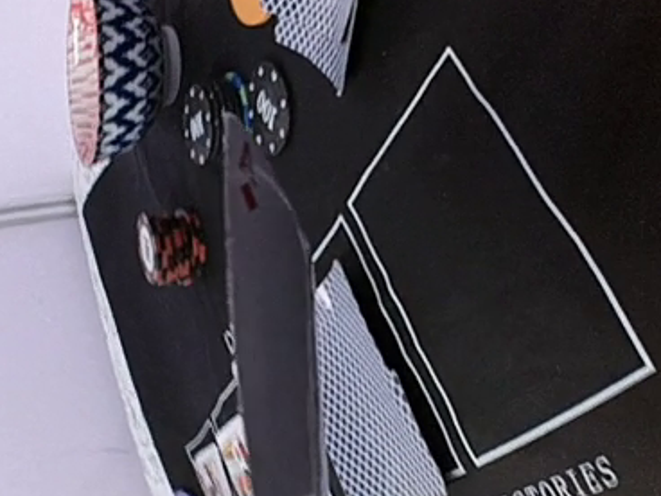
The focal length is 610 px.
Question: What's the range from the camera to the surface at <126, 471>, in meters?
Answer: That's 0.730 meters.

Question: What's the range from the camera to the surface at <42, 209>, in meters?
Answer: That's 0.826 meters.

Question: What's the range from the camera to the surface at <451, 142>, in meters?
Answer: That's 0.160 meters.

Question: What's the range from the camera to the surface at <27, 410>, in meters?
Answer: That's 0.710 meters.

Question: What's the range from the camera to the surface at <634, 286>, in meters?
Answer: That's 0.117 meters.

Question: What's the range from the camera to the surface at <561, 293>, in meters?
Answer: That's 0.135 meters.

